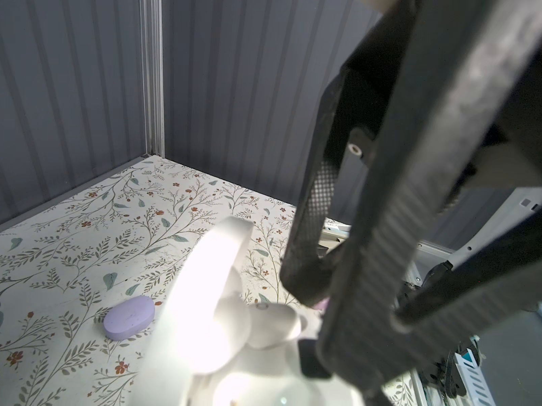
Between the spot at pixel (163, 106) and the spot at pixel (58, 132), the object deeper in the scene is the spot at pixel (163, 106).
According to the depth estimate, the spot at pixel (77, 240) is 40.9 cm from the camera.
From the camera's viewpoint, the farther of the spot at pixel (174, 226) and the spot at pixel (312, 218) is the spot at pixel (174, 226).
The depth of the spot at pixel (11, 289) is 32.3 cm.
